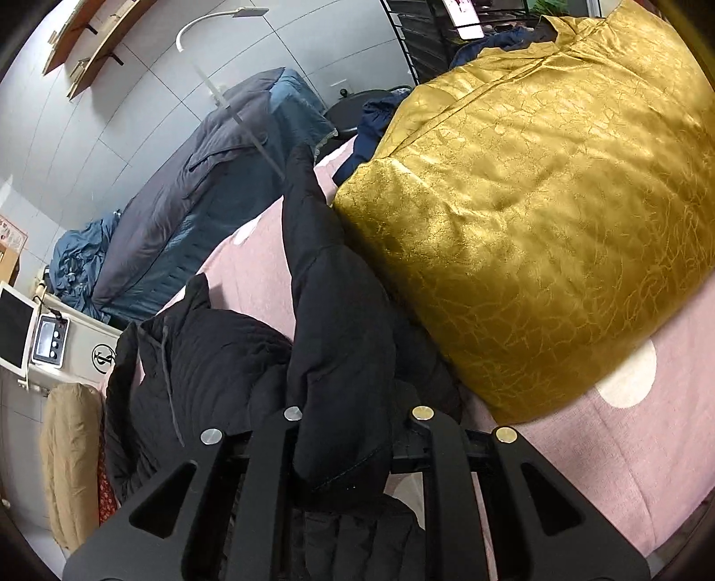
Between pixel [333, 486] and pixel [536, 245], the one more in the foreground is pixel [333, 486].
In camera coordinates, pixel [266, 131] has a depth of 653 millimeters.
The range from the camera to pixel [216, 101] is 1026 millimeters.
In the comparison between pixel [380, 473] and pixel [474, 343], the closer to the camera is pixel [380, 473].
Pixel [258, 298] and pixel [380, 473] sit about 309 millimeters from each other.
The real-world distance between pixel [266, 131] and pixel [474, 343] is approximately 768 millimeters.
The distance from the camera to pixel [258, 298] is 345 millimeters.
